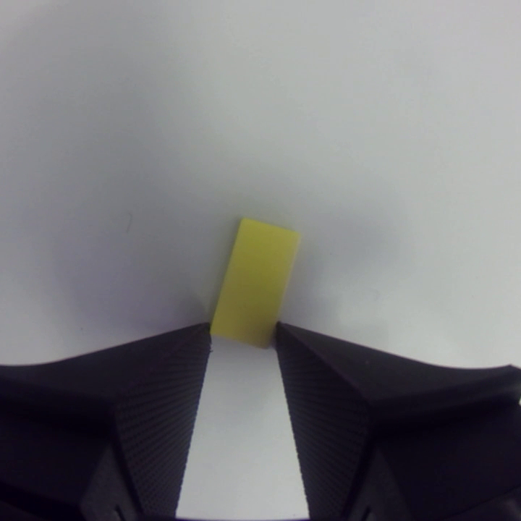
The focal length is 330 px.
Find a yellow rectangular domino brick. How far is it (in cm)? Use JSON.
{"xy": [265, 248], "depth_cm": 11.7}
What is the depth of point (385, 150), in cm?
11.7
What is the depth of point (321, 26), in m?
0.121
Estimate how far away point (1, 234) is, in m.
0.123
